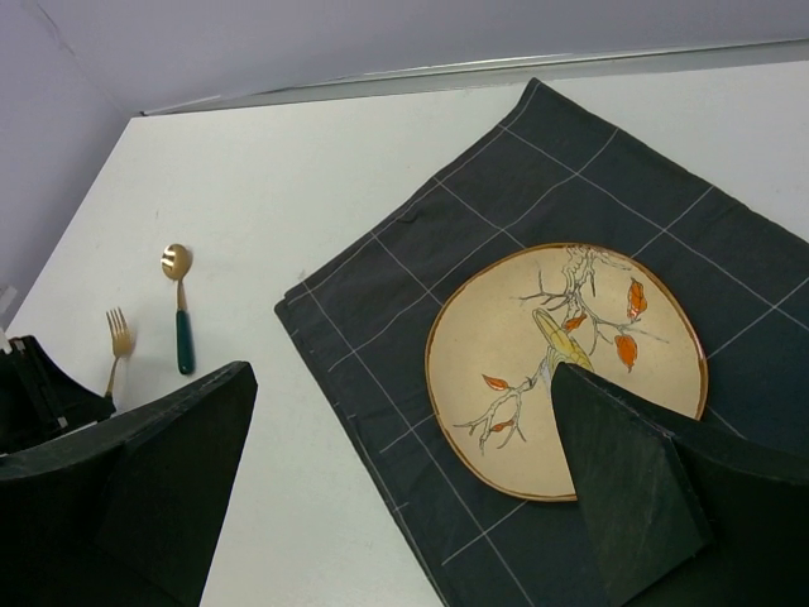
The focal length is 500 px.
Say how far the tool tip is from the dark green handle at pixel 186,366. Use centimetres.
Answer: 44.9 cm away.
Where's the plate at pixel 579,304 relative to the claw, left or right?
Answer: Right, I think.
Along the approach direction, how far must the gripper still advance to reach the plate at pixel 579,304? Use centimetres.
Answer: Looks like 17.8 cm.
